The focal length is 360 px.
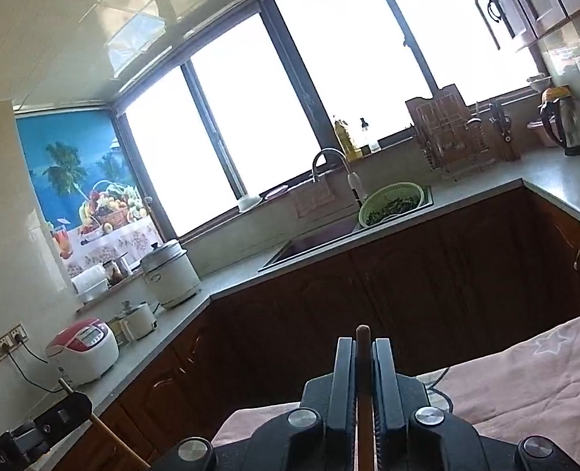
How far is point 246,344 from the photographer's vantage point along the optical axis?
65.38 inches

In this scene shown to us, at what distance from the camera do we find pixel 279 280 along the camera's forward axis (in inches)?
58.31

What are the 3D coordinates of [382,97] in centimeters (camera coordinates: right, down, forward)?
(49.5, -78.9, 185.3)

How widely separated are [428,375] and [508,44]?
1510 millimetres

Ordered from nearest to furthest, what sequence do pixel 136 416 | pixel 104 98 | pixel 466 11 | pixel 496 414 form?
pixel 496 414 < pixel 136 416 < pixel 466 11 < pixel 104 98

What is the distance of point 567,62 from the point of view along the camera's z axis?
3.618ft

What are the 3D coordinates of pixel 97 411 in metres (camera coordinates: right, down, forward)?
(-0.651, 0.538, 0.920)

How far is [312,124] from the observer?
6.628ft

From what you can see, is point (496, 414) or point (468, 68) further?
point (468, 68)

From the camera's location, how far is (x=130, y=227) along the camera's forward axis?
219.9 centimetres

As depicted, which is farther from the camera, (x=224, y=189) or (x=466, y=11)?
(x=224, y=189)

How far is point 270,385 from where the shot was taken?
170.8 cm

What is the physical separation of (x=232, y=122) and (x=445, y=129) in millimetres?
1335

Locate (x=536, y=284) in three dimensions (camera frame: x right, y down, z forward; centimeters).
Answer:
(92.0, 18.1, 109.3)

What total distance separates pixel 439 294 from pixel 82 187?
80.87 inches

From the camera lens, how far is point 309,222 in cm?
203.1

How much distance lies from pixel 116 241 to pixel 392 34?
2029 millimetres

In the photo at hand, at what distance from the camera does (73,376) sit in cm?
113.1

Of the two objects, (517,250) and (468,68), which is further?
(468,68)

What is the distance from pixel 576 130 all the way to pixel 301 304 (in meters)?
1.296

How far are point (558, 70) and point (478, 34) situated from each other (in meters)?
0.541

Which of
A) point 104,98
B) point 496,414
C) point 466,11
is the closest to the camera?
point 496,414

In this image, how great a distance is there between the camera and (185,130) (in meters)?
2.313
